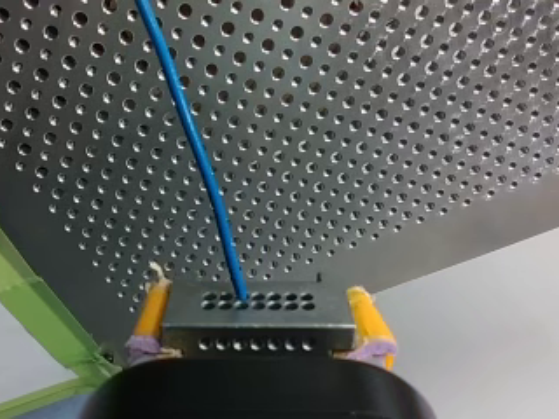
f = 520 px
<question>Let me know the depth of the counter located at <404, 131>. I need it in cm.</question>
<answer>roughly 40.1 cm</answer>
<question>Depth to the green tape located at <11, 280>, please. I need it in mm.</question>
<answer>roughly 419 mm</answer>
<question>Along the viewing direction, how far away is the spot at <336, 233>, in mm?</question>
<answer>roughly 446 mm</answer>
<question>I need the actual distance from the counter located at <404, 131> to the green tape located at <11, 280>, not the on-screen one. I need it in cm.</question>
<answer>roughly 33.3 cm</answer>
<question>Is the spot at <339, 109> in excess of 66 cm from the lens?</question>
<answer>no</answer>
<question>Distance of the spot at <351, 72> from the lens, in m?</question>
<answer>roughly 0.367 m</answer>
